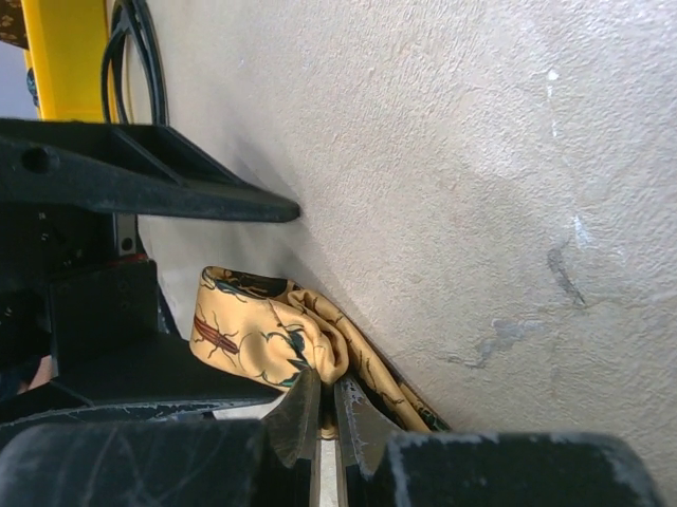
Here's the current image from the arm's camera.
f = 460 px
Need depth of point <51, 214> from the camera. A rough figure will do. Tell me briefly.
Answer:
Point <51, 214> has a depth from the camera of 18 cm.
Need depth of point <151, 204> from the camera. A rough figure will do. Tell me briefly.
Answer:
Point <151, 204> has a depth from the camera of 15 cm.
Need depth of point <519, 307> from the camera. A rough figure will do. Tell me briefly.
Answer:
Point <519, 307> has a depth from the camera of 9 cm.
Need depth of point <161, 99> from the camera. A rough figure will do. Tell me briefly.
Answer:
Point <161, 99> has a depth from the camera of 29 cm.
